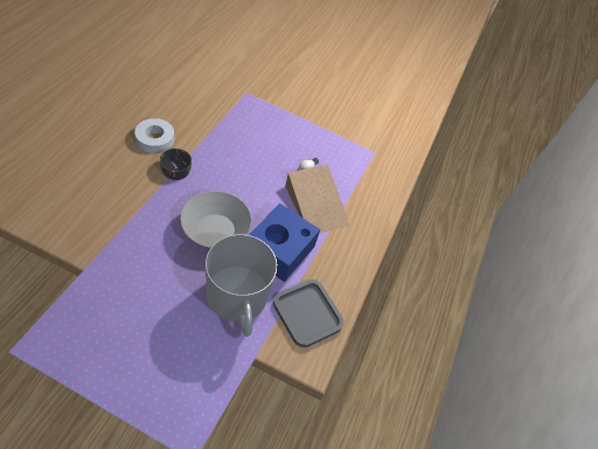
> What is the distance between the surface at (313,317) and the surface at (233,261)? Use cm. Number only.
14.7
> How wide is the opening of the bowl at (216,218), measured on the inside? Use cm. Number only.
10.7
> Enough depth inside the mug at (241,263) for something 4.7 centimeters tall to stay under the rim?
Yes
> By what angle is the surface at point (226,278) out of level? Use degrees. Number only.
0
